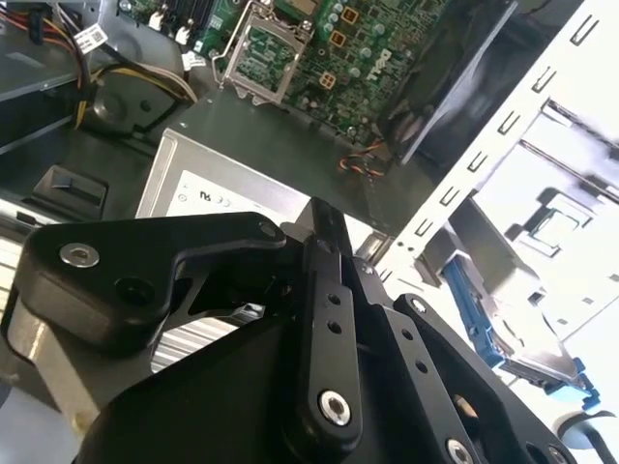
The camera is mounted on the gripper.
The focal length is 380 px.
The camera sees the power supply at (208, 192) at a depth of 0.22m.
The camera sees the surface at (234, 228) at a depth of 0.10m.
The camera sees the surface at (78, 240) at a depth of 0.07m.
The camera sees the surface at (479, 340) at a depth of 0.30m.
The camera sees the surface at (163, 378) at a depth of 0.06m.
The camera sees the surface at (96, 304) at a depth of 0.06m.
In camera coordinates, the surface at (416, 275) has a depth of 0.30m.
